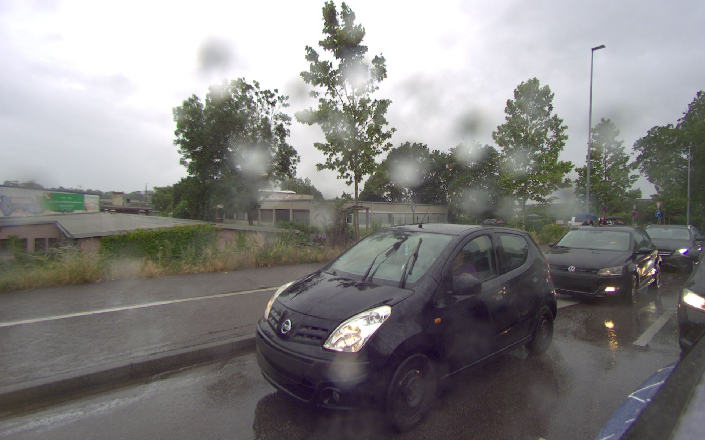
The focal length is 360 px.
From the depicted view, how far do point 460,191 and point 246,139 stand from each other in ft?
173

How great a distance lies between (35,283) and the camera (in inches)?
243

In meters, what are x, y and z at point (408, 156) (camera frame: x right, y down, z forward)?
(13.27, -12.49, 79.10)

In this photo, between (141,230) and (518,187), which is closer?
(141,230)

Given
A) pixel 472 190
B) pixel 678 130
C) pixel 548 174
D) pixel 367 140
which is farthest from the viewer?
pixel 472 190

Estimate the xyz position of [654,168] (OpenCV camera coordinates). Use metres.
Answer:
(41.44, -6.21, 49.21)

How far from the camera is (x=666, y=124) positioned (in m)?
46.5

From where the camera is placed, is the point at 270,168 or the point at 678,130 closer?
the point at 270,168

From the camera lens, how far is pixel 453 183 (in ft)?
206

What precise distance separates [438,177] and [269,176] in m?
37.9

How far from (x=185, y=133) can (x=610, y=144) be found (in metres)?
33.6

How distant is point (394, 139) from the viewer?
42.3 feet

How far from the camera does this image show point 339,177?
531 inches

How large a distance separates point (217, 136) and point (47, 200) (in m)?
29.6

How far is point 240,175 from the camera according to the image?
32.8 metres

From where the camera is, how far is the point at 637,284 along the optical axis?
673 centimetres

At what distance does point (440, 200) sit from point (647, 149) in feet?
111

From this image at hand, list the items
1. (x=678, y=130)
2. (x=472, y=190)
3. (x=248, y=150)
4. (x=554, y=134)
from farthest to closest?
(x=472, y=190)
(x=678, y=130)
(x=248, y=150)
(x=554, y=134)

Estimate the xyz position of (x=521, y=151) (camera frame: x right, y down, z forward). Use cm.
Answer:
(959, -342, 2010)

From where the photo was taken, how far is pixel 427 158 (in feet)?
236

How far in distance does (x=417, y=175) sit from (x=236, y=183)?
1871 inches

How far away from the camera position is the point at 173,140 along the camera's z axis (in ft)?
107
